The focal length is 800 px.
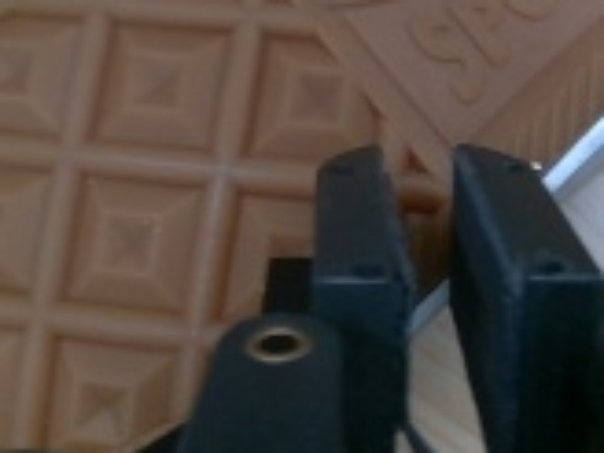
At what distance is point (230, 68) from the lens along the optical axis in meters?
0.101

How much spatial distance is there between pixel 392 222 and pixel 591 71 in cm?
4.3

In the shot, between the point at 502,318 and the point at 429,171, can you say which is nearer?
the point at 502,318

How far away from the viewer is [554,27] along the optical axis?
0.356 ft

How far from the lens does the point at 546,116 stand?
10.7 cm

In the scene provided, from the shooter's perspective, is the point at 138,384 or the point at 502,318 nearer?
the point at 502,318

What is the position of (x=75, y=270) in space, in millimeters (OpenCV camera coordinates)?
(-33, 6, 121)

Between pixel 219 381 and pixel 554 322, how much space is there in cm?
3.1

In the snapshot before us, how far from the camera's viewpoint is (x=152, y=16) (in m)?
0.103

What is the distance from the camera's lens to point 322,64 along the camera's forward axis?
0.103 metres

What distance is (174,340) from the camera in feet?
0.316

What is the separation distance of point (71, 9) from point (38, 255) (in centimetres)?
3.8

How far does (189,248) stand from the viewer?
0.098 m

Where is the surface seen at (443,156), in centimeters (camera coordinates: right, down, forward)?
(1.9, -0.9, 10.5)

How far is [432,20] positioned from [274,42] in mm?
23

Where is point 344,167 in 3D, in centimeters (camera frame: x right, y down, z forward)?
(0.5, -0.7, 9.6)

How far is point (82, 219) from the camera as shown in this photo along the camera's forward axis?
0.107 meters

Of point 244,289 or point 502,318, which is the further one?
point 244,289

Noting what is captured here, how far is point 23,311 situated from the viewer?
122mm

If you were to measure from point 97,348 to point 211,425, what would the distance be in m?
0.052
